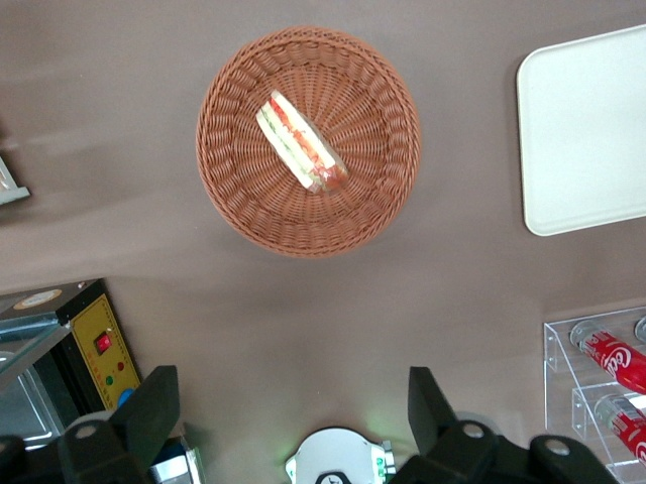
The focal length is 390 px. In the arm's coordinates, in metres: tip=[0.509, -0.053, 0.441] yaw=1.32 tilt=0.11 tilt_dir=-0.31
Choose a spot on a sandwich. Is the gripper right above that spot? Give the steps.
Sandwich: at (302, 144)
Spot straight below the gripper: (317, 202)
Offset right in the image ≈ -0.015 m
Offset up in the image ≈ 0.085 m
Image right, in the arm's axes = (cos(yaw), sin(yaw)) = (cos(1.32), sin(1.32)) = (0.248, 0.969)
Image up, in the arm's axes = (-sin(yaw), cos(yaw)) = (-0.969, 0.248)
Move = offset right × image right + offset up × image up = -0.015 × (0.248, 0.969) + 0.085 × (-0.969, 0.248) = (-0.086, 0.007) m
Goal = tip + move = (0.509, -0.053) + (-0.086, 0.007) = (0.423, -0.046) m
Length of the move = √((-0.086)² + 0.007²) = 0.086 m
Lined up (within 0.02 m)? 0.086 ≥ 0.02, so no
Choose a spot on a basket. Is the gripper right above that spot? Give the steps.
Basket: at (241, 202)
Spot straight below the gripper: (317, 202)
Offset right in the image ≈ -0.108 m
Offset up in the image ≈ 0.005 m
Image right, in the arm's axes = (cos(yaw), sin(yaw)) = (cos(1.32), sin(1.32)) = (0.248, 0.969)
Image up, in the arm's axes = (-sin(yaw), cos(yaw)) = (-0.969, 0.248)
Move = offset right × image right + offset up × image up = -0.108 × (0.248, 0.969) + 0.005 × (-0.969, 0.248) = (-0.032, -0.103) m
Goal = tip + move = (0.509, -0.053) + (-0.032, -0.103) = (0.477, -0.156) m
Length of the move = √((-0.032)² + (-0.103)²) = 0.108 m
Lined up (within 0.02 m)? 0.108 ≥ 0.02, so no
